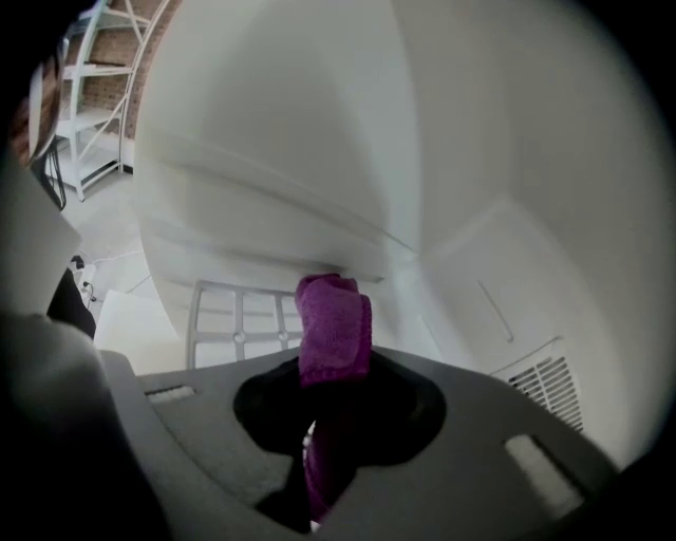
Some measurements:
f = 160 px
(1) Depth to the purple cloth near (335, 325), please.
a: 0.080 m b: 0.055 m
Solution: a
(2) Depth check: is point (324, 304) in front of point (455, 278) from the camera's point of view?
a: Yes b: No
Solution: a
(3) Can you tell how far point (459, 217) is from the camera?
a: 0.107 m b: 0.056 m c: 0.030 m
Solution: a
